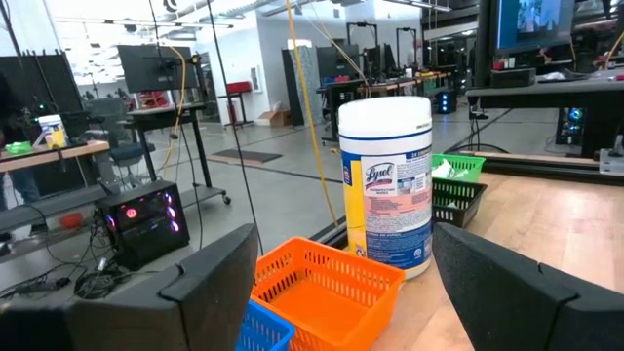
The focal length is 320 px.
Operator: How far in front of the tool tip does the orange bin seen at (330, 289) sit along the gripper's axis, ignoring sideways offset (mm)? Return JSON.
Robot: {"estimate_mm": 212}
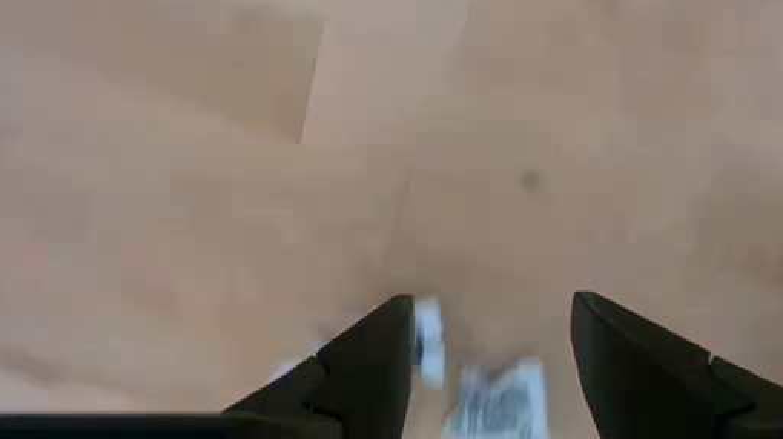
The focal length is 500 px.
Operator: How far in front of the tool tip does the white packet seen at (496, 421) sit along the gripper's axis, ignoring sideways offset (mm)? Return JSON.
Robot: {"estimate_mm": 75}
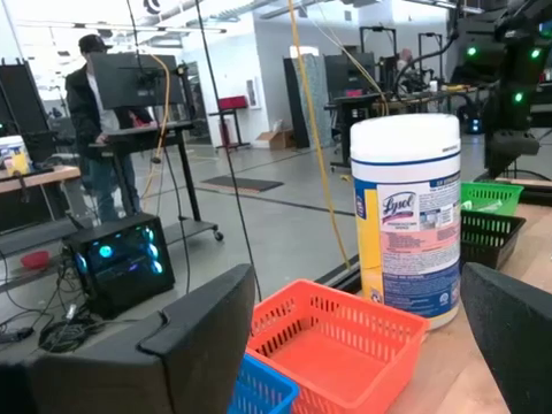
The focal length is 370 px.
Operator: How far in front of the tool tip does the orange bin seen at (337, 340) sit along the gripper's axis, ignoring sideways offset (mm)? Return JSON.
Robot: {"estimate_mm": 215}
